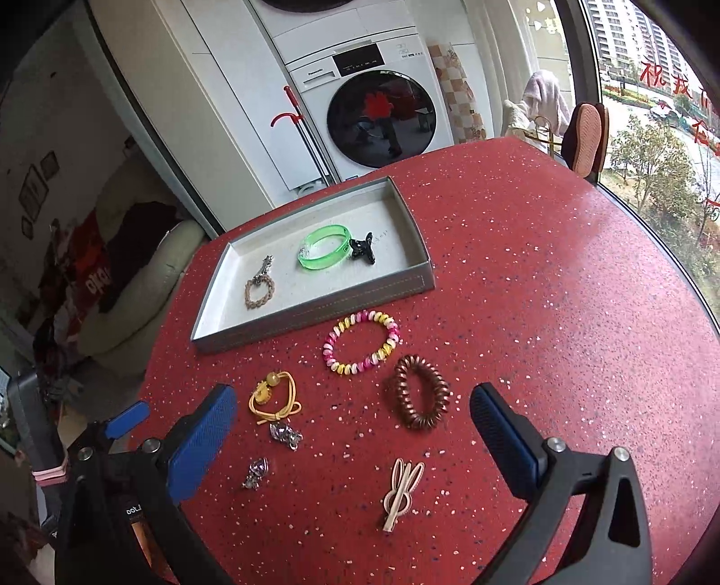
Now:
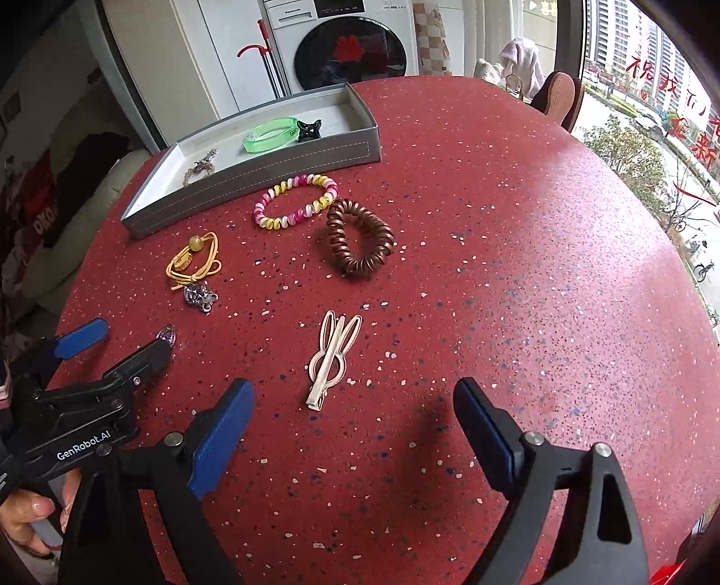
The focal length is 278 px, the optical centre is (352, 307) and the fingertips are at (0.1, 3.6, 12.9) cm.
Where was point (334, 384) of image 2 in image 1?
[402, 514]
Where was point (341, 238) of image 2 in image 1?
[406, 398]
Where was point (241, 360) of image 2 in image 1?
[329, 492]
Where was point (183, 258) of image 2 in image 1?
[263, 393]
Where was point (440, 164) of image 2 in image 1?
[491, 287]
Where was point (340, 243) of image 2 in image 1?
[406, 403]
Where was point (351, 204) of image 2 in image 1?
[413, 360]
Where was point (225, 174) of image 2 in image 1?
[290, 312]
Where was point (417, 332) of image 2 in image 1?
[466, 474]
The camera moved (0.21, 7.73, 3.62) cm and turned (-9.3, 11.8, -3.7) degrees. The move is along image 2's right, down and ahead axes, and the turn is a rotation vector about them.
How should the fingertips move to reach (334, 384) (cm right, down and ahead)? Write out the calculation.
Match in image 1: (402, 514)
Lens distortion: too large to triangulate
Estimated depth ≈ 13.7 cm
Right of the camera = (x - centre x) * depth / focal length = (334 - 352) * 13.7 / 278 = -0.9 cm
Down from the camera = (y - centre y) * depth / focal length = (384 - 307) * 13.7 / 278 = 3.8 cm
Offset = (right, down, depth) - fingertips = (-0.9, 3.8, 13.7) - (0.1, 3.6, 12.9) = (-1.0, 0.2, 0.8) cm
Between the fingers? maybe
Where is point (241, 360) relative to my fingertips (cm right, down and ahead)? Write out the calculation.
Match in image 1: (329, 492)
Lens distortion: too large to triangulate
Estimated depth ≈ 15.2 cm
Right of the camera ≈ -6.5 cm
Down from the camera ≈ 3.1 cm
Offset = (right, down, depth) - fingertips = (-6.5, 3.1, 15.2) - (0.1, 3.6, 12.9) = (-6.6, -0.5, 2.3) cm
Between the fingers? no
